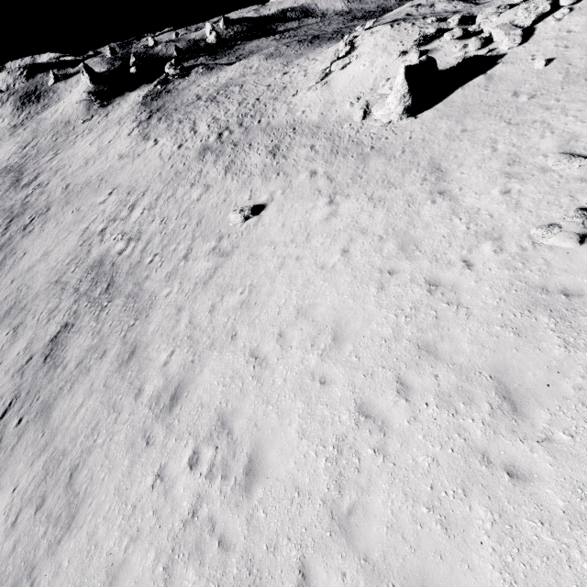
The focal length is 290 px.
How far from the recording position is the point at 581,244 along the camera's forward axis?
715 cm

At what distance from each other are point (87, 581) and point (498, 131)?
1941cm

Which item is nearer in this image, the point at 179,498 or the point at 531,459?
the point at 531,459

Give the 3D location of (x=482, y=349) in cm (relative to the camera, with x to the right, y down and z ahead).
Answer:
(425, 126, 658)

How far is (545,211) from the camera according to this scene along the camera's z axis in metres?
8.25

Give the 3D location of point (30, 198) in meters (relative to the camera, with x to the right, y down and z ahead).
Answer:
(-27.66, -9.99, 30.89)

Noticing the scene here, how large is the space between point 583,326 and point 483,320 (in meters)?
1.71

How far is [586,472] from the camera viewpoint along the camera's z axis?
463cm

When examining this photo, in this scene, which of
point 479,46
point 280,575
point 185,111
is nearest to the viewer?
point 280,575

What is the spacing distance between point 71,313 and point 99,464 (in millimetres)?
11054

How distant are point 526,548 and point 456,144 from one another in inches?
529

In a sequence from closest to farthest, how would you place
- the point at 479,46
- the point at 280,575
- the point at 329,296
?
the point at 280,575, the point at 329,296, the point at 479,46

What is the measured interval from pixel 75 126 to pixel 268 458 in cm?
5842

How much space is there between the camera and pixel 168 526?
23.6ft

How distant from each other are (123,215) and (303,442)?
2309 centimetres

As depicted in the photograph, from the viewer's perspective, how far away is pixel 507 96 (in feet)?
42.6

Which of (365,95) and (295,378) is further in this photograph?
(365,95)

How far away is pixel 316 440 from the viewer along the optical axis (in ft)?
22.9

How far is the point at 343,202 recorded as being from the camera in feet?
44.4

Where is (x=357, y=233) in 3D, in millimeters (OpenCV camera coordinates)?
(2523, -2378, 11617)

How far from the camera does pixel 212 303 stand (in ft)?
41.8

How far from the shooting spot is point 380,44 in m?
20.9

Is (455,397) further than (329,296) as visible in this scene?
No
